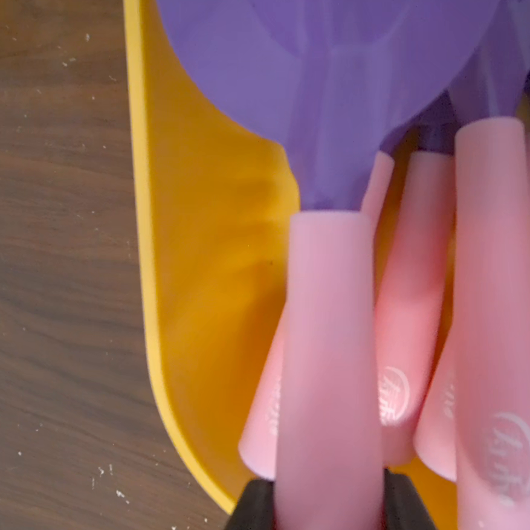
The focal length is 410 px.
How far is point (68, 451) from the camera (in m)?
0.275
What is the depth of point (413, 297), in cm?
13.4
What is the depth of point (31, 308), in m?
0.266
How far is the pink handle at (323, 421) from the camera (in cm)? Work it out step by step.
Actual size ≈ 1.8 cm
Edge pixels: (281, 421), (378, 421)
Apparent size = 378 − 281 = 97 px
Depth = focal length × actual size ÷ apparent size = 410 × 1.8 ÷ 97 = 7.6 cm
